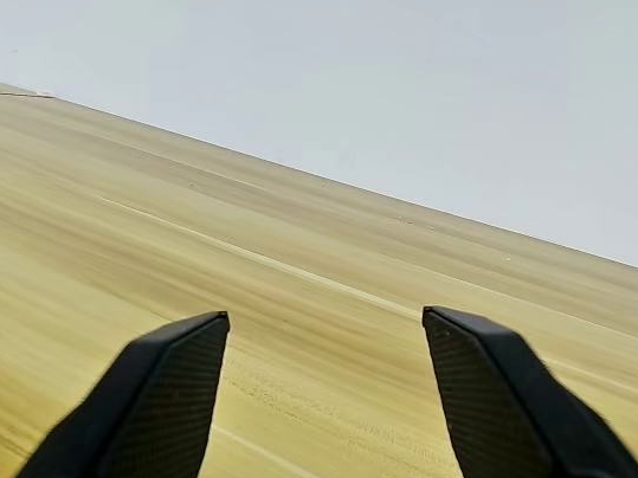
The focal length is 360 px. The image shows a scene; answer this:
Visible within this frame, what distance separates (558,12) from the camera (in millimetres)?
434

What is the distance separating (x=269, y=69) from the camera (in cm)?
61.8

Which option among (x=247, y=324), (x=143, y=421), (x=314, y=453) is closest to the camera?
(x=143, y=421)

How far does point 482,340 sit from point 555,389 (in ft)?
0.048

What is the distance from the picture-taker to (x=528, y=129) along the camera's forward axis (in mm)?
482

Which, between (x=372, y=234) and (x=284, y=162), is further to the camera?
(x=284, y=162)

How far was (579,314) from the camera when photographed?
0.359m

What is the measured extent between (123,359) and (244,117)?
63.8 centimetres

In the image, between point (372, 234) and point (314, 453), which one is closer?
point (314, 453)

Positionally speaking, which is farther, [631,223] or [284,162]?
[284,162]

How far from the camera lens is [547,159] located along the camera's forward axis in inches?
19.15

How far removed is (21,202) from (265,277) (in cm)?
22.6

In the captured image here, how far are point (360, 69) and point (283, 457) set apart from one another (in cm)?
53.4

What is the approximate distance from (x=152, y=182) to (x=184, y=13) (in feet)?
1.198

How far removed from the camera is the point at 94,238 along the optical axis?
301 mm

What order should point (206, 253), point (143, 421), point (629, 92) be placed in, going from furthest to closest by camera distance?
point (629, 92) > point (206, 253) > point (143, 421)

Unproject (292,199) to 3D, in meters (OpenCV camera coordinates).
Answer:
(-0.036, -0.054, 0.509)

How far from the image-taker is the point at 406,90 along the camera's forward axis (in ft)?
1.758

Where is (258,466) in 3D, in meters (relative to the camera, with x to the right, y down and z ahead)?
(-0.027, 0.101, 0.152)

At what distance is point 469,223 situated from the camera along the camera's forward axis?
54.7cm

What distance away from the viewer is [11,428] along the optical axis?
0.149m

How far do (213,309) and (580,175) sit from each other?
0.501m

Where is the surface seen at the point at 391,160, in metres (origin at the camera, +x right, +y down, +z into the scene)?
(0.115, -0.124, 0.580)
